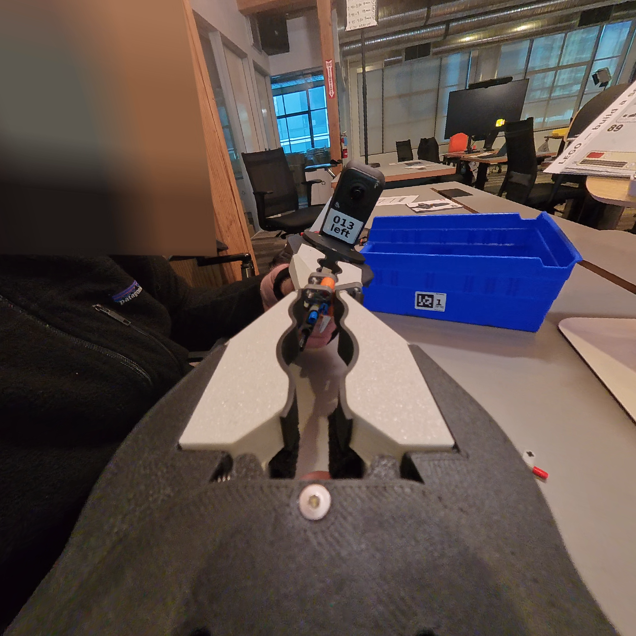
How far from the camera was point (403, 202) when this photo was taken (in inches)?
48.70

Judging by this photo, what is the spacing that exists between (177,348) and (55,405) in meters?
0.134

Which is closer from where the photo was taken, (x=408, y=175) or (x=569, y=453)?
(x=569, y=453)

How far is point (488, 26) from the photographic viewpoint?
15.330 feet

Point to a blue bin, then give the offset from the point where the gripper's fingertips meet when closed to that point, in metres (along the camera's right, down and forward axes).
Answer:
[464,272], offset (0.181, -0.042, 0.178)

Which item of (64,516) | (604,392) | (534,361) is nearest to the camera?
(64,516)

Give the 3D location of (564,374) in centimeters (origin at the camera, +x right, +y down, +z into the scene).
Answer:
(25.8, 5.9, 27.9)

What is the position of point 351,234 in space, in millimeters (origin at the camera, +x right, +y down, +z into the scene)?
(39, -95, 304)

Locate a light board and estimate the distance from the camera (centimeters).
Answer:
[602,351], 29.5 centimeters

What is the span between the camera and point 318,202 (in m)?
4.426

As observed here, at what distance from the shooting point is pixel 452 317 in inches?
14.87

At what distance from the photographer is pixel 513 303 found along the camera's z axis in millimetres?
330

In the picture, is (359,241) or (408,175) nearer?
(359,241)

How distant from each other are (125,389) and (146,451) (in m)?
0.239

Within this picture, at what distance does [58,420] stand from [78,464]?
0.038 m

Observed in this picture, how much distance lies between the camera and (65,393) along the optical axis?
0.682 ft

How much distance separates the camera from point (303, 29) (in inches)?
189.64

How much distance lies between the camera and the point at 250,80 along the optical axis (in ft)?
14.052

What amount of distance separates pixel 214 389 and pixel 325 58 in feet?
17.939
